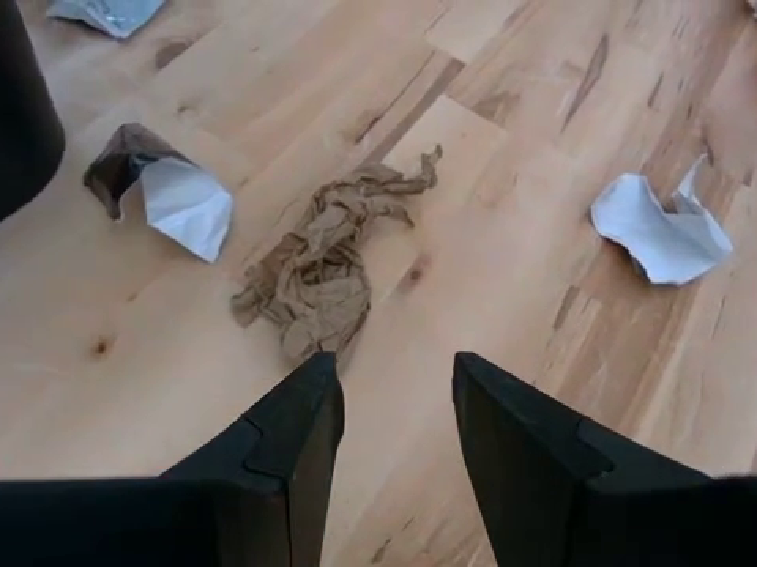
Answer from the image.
Best lateral move for the gripper to line up with the brown paper at <308, 284>: left.
To place the brown paper at <308, 284> at the white paper scrap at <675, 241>, the robot would have to move it horizontally to the right in the image.
